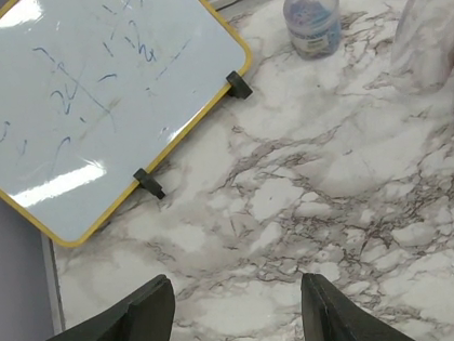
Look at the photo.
(1) hmm, the whiteboard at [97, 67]... left of my hand or right?
Solution: Left.
(2) From the wrist camera view, is the small cup on the gripper's left side?
Solution: No.
(3) if the hand moves 200mm straight ahead, does it still fall short of the whiteboard
Solution: Yes.
(4) How far in front of the tool tip does the small cup sit along the gripper's pointing direction, ignoring sideways offset?
Solution: 387mm.
